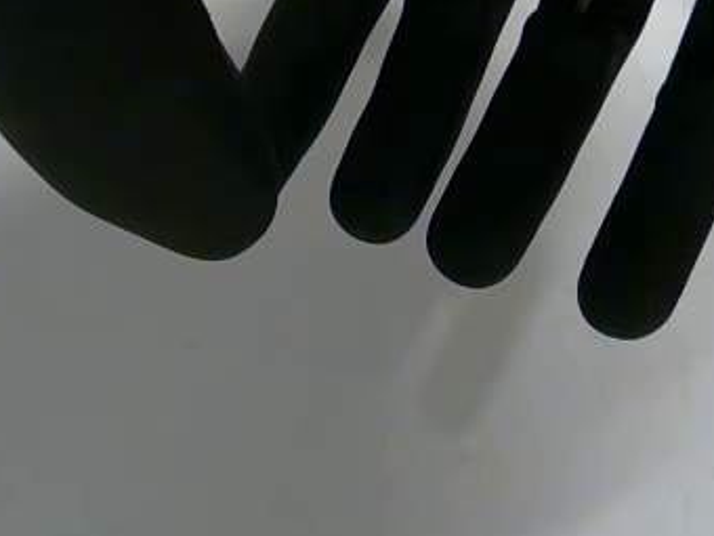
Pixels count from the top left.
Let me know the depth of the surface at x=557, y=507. 19 cm
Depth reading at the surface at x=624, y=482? 19 cm
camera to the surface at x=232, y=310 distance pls 18 cm
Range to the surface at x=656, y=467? 19 cm
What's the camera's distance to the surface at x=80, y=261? 17 cm
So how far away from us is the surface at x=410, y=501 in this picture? 18 cm
